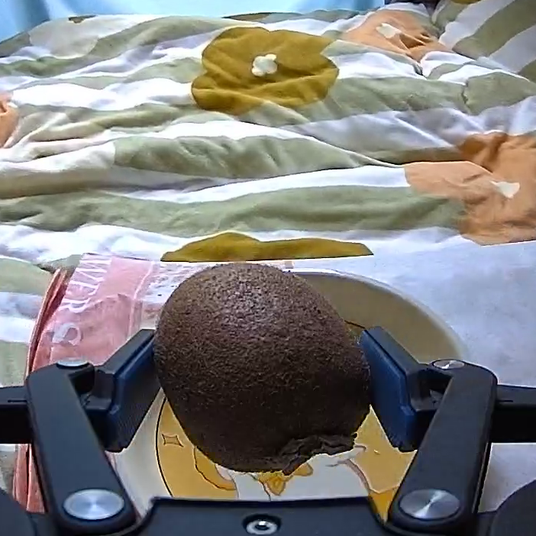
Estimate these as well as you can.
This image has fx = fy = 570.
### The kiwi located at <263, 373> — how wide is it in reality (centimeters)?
About 4.5 cm

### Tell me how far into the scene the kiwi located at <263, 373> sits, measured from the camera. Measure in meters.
About 0.117 m

